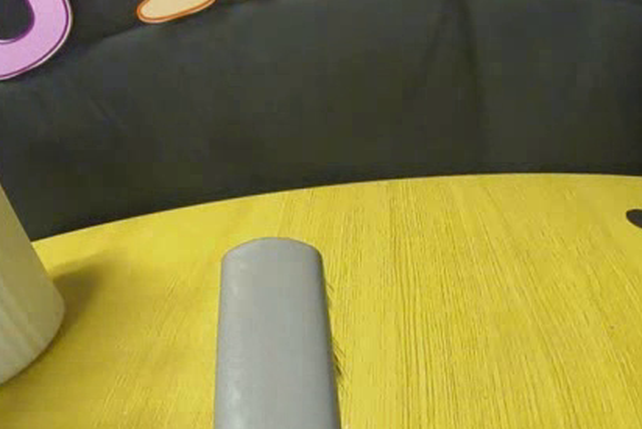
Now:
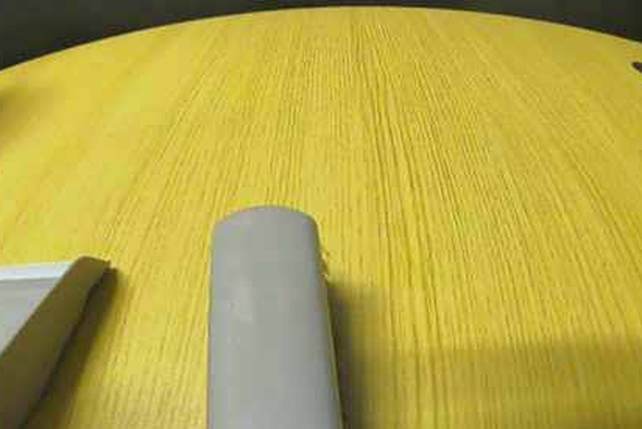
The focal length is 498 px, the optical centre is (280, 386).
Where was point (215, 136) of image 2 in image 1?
hidden
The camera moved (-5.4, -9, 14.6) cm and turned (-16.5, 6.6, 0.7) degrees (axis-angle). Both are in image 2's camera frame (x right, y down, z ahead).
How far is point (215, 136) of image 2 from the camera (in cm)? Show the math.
Match in image 1: hidden, so can't triangulate
Estimated depth: about 24.7 cm
